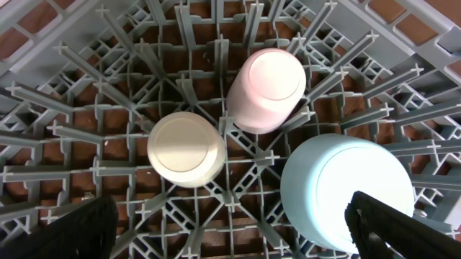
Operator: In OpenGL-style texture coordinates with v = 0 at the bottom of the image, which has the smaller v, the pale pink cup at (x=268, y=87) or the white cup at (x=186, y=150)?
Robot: The white cup.
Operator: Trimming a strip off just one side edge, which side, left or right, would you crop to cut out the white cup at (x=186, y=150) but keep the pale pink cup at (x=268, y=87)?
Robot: Left.
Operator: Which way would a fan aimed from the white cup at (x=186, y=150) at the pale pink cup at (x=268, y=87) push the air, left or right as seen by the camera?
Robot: Right.
